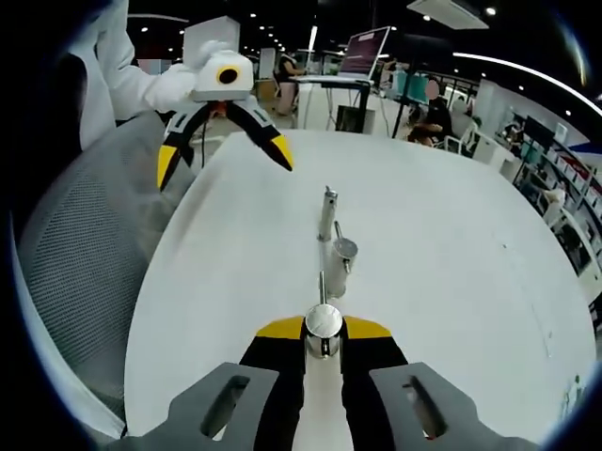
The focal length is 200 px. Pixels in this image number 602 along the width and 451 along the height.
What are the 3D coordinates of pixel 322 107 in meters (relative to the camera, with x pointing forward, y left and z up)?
(1.686, -0.083, 1.193)

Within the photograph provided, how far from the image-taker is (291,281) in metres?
0.195

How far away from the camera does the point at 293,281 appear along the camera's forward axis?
0.641 ft

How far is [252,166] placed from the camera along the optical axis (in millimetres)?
360

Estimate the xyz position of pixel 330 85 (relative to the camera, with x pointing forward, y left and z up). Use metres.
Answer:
(0.615, -0.065, 0.554)

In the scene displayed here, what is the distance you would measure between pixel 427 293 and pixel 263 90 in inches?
215.90

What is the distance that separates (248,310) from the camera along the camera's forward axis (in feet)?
0.549

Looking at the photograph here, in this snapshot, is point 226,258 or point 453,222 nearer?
point 226,258

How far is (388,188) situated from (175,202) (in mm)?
379

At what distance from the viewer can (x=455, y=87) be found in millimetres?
3029

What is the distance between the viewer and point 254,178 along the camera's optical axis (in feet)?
1.077

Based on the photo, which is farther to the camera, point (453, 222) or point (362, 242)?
point (453, 222)

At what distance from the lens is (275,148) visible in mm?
230

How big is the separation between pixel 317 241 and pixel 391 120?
2.083 m

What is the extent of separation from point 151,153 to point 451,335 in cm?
48.4

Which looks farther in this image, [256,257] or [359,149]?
[359,149]

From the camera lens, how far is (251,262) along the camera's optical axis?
0.207m
